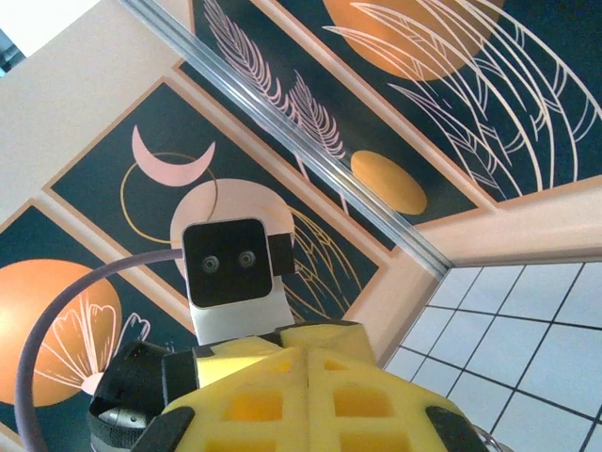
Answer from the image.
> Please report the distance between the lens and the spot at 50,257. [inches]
about 27.0 in
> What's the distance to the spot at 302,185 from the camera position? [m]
about 0.811 m
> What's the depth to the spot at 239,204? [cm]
about 77.8 cm
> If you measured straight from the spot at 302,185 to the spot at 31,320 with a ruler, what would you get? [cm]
about 57.5 cm
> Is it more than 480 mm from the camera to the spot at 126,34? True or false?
true
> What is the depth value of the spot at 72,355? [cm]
about 67.5 cm
